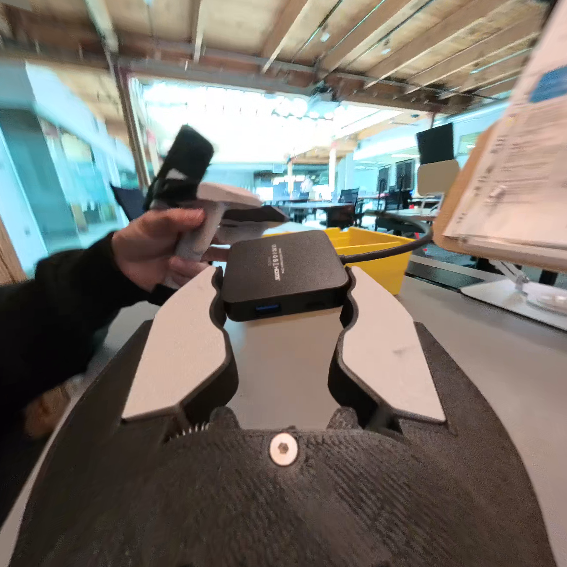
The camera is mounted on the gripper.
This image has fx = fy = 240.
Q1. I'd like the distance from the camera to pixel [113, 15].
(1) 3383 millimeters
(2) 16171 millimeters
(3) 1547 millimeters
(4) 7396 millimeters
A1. (1)

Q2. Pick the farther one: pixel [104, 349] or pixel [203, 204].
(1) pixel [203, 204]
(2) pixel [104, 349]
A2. (2)

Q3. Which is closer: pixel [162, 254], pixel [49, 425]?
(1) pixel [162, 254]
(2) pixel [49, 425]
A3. (1)

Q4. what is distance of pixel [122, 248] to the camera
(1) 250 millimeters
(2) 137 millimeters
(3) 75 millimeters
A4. (1)

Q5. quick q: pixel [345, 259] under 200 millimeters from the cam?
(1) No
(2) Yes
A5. (2)

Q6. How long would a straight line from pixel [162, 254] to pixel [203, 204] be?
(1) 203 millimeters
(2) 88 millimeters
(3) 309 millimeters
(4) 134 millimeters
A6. (2)

